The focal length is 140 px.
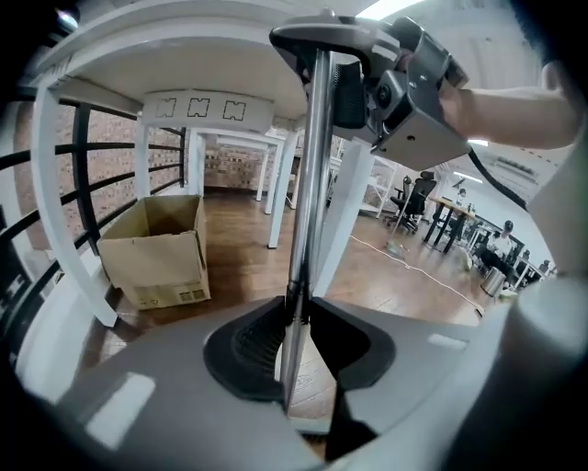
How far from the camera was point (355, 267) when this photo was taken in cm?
83.3

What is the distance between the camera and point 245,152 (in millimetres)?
1606

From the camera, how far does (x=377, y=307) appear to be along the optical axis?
1.836ft

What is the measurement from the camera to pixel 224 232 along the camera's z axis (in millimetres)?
881

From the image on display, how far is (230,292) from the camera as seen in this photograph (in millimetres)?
491

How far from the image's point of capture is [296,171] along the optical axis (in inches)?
77.33

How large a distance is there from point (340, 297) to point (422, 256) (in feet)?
4.506

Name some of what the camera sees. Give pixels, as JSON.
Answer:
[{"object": "broom", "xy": [308, 185]}, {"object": "cardboard box", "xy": [156, 249]}]

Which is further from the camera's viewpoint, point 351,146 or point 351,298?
point 351,298

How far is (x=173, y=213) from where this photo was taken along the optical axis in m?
0.538

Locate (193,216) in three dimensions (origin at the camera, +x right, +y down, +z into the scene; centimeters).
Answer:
(-51.2, -9.0, 59.6)

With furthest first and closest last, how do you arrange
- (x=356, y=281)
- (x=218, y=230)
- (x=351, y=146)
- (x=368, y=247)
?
(x=368, y=247)
(x=218, y=230)
(x=356, y=281)
(x=351, y=146)

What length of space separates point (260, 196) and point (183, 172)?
989mm

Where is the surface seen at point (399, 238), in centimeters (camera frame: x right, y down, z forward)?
(136.8, 5.5, 158.6)

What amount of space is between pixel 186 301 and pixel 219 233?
548 millimetres

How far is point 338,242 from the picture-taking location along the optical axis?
31.0 cm

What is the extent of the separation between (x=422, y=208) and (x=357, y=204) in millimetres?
2547

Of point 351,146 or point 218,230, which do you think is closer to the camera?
point 351,146
